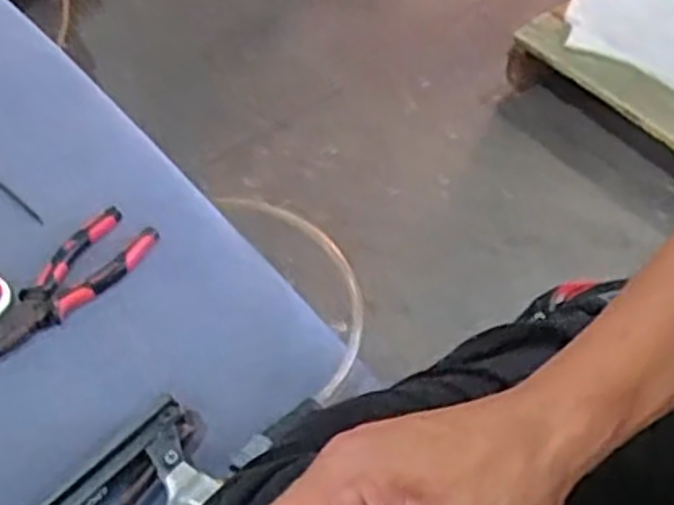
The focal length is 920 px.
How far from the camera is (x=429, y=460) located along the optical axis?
326 mm

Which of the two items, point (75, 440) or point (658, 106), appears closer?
point (75, 440)

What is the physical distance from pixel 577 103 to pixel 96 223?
1287 mm

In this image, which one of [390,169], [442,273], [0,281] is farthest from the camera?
[390,169]

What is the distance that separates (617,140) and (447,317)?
472mm

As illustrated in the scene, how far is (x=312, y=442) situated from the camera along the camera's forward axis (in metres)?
0.499

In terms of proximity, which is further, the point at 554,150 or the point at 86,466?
the point at 554,150

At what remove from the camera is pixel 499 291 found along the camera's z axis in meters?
1.636

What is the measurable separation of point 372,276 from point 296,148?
381mm

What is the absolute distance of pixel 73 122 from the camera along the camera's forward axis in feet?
2.700

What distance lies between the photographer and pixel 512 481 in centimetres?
31.9

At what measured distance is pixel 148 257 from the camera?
0.700 meters

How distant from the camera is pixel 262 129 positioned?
193.9 cm

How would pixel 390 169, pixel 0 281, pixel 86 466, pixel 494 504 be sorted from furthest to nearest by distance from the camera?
pixel 390 169 → pixel 0 281 → pixel 86 466 → pixel 494 504

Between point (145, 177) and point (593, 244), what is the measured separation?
1080mm

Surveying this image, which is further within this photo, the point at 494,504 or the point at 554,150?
the point at 554,150

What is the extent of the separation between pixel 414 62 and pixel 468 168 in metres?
0.404

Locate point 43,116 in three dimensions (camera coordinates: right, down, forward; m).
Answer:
(-0.266, -0.123, 0.829)

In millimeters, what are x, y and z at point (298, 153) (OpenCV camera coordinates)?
(-80, -197, 1869)

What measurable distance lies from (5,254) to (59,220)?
0.049m

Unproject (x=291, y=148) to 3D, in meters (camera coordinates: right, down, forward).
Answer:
(-0.094, -0.209, 1.884)

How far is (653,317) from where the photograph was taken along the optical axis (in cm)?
33.9

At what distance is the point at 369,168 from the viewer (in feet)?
6.024
